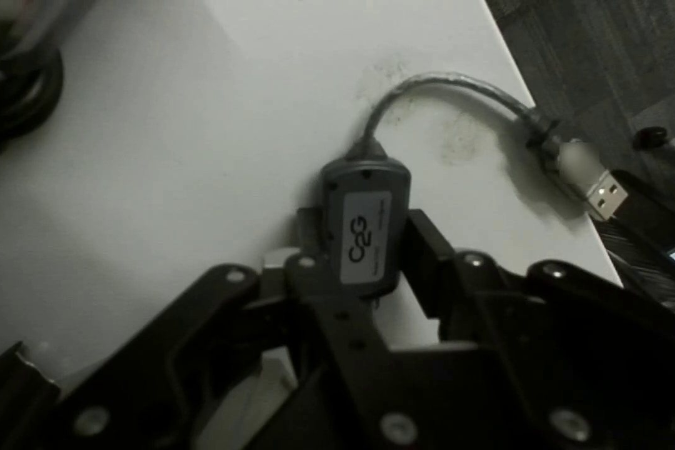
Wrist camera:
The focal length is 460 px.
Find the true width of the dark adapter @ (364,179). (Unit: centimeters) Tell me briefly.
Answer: Width-wise, the dark adapter @ (364,179) comes in at 2.9 cm.
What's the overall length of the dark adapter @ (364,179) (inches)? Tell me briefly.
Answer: The real-world length of the dark adapter @ (364,179) comes to approximately 2.2 in.
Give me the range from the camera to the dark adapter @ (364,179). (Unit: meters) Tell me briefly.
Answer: Seen from the camera, the dark adapter @ (364,179) lies at a depth of 0.150 m.
